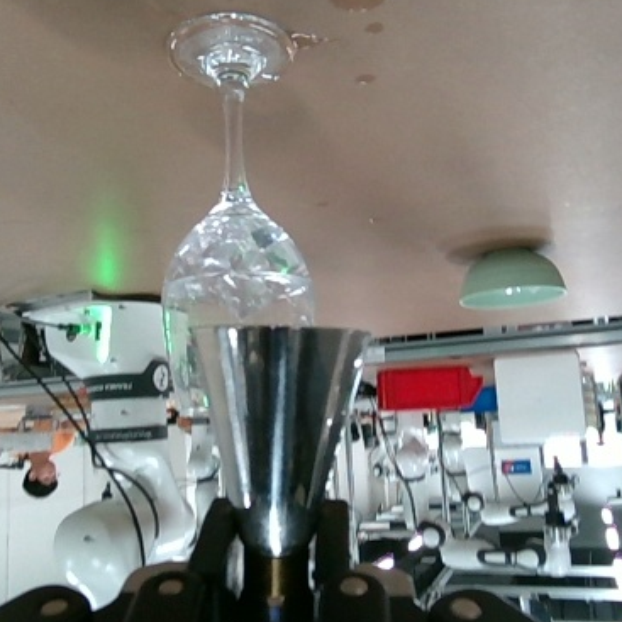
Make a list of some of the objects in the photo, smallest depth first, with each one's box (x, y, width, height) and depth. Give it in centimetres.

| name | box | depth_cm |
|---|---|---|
| clear wine glass | [163, 12, 152, 408] | 31.6 |
| white box | [495, 351, 91, 95] | 216.9 |

